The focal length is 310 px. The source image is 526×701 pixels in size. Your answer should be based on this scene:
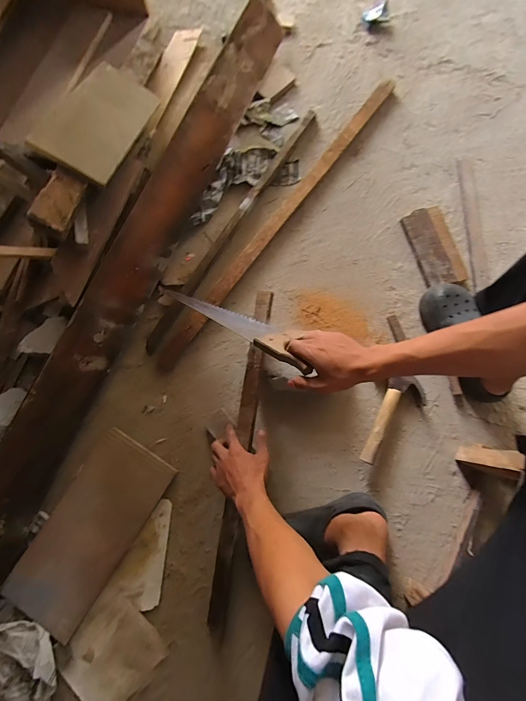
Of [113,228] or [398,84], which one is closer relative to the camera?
[113,228]

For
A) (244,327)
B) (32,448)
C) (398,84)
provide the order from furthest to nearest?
(398,84) > (32,448) > (244,327)

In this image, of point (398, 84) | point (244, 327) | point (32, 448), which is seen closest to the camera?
point (244, 327)

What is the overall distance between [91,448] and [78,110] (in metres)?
0.735

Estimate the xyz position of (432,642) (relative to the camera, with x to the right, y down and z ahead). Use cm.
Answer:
(12.3, 21.2, 22.4)

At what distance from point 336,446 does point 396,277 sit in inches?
16.87

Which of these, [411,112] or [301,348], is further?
[411,112]

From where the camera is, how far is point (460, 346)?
353 millimetres

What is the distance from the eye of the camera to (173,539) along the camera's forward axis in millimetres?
642

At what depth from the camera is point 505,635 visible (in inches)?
11.93

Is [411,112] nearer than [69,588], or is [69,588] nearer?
[69,588]

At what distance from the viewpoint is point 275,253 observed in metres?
0.780

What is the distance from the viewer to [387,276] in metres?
0.756

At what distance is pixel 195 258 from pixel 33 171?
0.369m

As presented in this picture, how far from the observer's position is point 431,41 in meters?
0.910

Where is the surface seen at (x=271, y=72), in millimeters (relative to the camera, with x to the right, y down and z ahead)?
(24, -781, 867)

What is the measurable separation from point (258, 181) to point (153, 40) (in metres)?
0.521

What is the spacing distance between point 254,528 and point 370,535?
23.7 cm

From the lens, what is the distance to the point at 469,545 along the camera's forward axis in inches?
23.31

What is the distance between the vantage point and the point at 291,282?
0.762 metres

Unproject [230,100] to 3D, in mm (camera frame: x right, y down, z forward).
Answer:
(-84, -647, 800)

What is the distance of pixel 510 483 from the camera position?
62.3cm

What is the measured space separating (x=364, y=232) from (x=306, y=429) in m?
0.510
